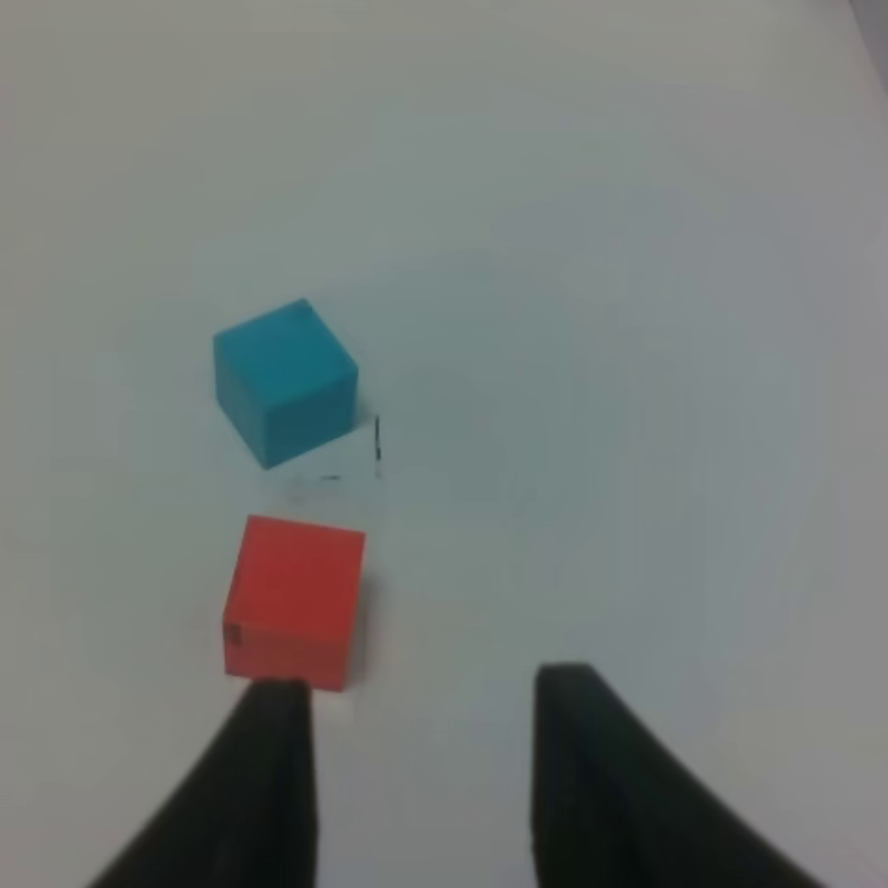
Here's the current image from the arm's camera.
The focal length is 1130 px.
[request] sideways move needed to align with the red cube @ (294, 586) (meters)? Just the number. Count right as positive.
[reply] -0.022
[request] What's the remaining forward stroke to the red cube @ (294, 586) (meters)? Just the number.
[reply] 0.220
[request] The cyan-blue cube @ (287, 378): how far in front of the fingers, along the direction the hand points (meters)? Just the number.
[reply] 0.294
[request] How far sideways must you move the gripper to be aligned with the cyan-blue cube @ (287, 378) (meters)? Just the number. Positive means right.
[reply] -0.026
